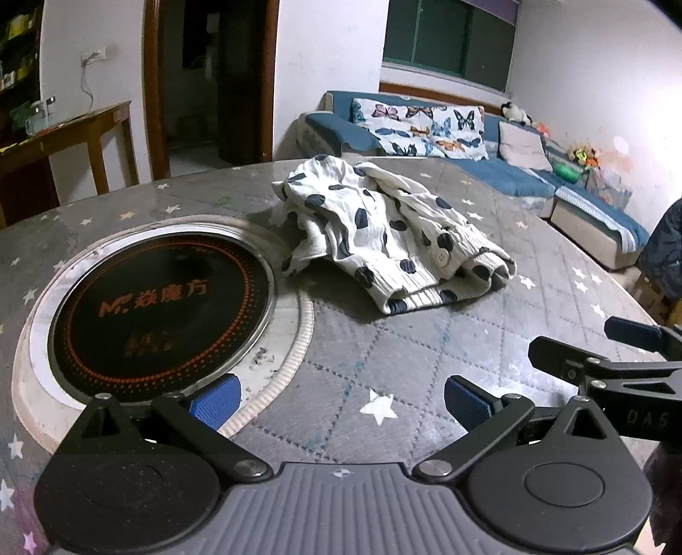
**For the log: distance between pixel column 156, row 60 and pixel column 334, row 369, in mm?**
Approx. 2215 millimetres

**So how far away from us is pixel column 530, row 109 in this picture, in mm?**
Approx. 2572 millimetres

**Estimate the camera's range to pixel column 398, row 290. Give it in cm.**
Approx. 26.6 centimetres

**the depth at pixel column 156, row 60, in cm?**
Approx. 129.9 centimetres

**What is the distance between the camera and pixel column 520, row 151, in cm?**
Approx. 228.3 centimetres

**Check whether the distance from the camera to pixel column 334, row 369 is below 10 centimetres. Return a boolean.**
False

